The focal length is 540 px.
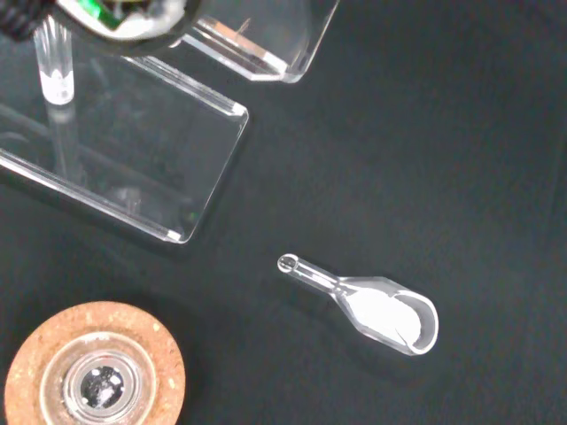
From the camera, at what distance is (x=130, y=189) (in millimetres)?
304

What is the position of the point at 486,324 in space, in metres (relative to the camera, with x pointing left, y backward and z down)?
(-0.132, -0.358, 0.073)

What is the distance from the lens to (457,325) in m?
0.351

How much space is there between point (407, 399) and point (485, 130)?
0.202 meters

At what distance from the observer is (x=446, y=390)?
1.103 feet

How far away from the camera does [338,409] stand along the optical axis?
0.311 m

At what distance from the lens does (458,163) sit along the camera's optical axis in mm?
384

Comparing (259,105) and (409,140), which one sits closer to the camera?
(259,105)

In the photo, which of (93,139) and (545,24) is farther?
(545,24)

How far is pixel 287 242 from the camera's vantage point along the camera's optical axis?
1.074ft

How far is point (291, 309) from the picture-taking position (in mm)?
317

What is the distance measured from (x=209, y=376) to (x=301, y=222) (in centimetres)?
10.5

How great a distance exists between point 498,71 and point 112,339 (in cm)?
33.9

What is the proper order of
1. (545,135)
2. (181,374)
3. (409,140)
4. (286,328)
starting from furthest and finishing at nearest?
(545,135) → (409,140) → (286,328) → (181,374)

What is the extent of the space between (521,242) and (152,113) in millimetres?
265

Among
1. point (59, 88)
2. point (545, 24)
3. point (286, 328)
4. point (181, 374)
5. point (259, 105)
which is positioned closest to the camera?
point (181, 374)

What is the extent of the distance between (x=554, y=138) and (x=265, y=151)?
235mm

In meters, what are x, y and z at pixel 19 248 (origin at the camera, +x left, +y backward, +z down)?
(0.136, -0.279, 0.018)

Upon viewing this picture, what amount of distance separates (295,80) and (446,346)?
0.811ft

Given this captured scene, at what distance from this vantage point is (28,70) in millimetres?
303

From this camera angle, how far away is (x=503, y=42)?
42.9 centimetres

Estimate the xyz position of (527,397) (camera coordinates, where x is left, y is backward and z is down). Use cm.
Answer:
(-15.6, -35.4, 12.0)

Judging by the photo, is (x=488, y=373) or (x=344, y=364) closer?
(x=344, y=364)
